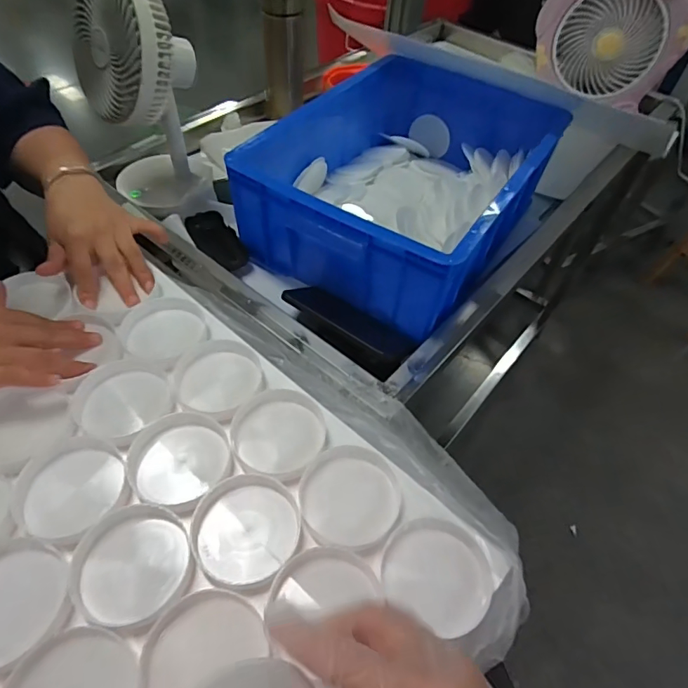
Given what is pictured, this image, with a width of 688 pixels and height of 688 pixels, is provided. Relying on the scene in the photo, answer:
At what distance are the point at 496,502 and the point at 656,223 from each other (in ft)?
4.62

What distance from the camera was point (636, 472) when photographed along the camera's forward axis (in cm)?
128.1

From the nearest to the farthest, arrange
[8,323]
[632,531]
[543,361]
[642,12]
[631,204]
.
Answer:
1. [8,323]
2. [642,12]
3. [632,531]
4. [631,204]
5. [543,361]

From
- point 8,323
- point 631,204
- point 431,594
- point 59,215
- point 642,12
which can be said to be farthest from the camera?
point 631,204

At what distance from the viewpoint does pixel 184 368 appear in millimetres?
435

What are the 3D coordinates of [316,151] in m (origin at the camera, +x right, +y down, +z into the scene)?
(-0.041, -0.291, 0.722)

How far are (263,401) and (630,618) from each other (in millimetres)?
1146

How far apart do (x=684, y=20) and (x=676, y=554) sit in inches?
46.84

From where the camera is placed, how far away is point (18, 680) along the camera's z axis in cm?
28.9

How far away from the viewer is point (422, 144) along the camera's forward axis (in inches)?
32.38

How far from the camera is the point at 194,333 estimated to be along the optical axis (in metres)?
0.48

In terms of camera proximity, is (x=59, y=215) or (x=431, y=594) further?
(x=59, y=215)

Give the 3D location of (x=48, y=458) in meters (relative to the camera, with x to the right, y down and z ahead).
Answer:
(-0.232, 0.090, 0.377)

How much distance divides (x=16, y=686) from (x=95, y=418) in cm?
19.2

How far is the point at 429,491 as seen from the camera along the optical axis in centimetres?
38.6

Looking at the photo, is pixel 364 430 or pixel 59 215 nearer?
pixel 364 430

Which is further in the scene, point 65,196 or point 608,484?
point 608,484

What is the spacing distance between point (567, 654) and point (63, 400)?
118.0 cm

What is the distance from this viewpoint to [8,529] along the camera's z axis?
34.5 centimetres

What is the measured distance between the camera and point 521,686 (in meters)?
1.04

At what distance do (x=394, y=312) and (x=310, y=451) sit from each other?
0.23 metres

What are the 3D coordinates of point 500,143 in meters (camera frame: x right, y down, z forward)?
(0.248, -0.318, 0.761)

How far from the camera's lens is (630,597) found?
112.4cm
